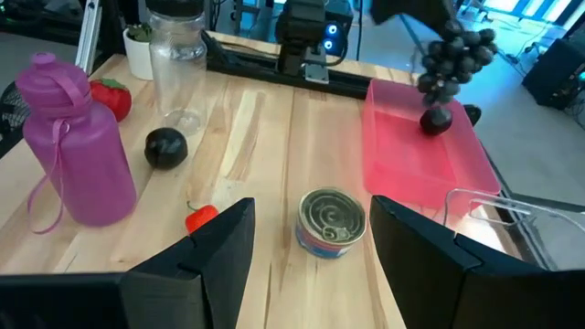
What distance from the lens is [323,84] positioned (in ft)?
2.068

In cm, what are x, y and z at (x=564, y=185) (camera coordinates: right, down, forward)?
(193.0, 15.9, 207.5)

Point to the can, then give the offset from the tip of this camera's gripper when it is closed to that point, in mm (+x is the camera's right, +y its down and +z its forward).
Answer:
(333, 220), offset (41, 52, 253)

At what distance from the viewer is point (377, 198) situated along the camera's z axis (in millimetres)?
103

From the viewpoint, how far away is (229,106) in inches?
21.58

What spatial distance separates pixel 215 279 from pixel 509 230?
20.85 inches

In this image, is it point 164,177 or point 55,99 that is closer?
point 55,99

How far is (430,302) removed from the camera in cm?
7.1

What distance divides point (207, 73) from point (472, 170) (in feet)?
1.725

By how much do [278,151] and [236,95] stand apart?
0.547 feet

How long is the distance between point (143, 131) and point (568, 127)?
3578 mm

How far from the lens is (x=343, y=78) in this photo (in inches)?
26.31

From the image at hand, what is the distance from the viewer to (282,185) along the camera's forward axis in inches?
17.26

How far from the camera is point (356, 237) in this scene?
1.141 ft

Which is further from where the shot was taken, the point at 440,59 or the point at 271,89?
the point at 271,89

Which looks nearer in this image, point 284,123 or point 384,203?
point 384,203

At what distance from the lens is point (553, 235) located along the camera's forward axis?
441mm

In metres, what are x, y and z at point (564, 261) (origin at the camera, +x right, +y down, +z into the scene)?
(0.380, 0.138, 0.409)
